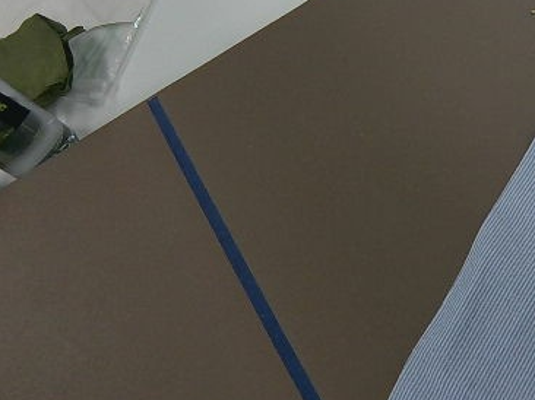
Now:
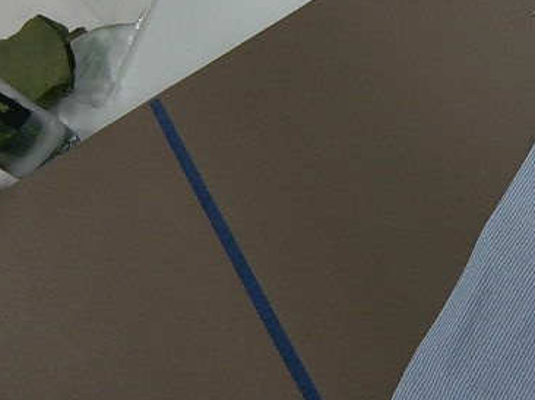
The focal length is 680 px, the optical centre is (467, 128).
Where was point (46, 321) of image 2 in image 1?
[43, 320]
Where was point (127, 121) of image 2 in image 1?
[125, 120]
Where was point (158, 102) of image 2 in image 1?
[156, 101]
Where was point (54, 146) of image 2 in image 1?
[52, 145]
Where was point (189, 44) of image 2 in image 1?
[187, 43]
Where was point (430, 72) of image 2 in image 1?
[428, 71]
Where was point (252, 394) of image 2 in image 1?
[249, 393]
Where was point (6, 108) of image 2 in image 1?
[4, 107]
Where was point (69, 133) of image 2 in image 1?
[67, 132]
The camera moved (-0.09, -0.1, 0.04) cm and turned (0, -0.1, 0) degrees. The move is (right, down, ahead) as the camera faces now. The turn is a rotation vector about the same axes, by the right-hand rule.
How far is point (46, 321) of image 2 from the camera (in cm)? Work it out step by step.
Same point in image 1: (43, 320)
Lens distortion: small
Without the rotation = (43, 320) rotated by (0, 0.1, 0) degrees = (45, 320)
Parallax in x = 45 - 46 = -1 px, too small to triangulate
Depth: about 51.1 cm
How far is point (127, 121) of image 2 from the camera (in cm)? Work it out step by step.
Same point in image 1: (125, 120)
Lens distortion: small
Without the rotation = (125, 120) rotated by (0, 0.1, 0) degrees = (126, 120)
Parallax in x = 126 - 127 = -1 px, too small to triangulate
Depth: about 58.9 cm
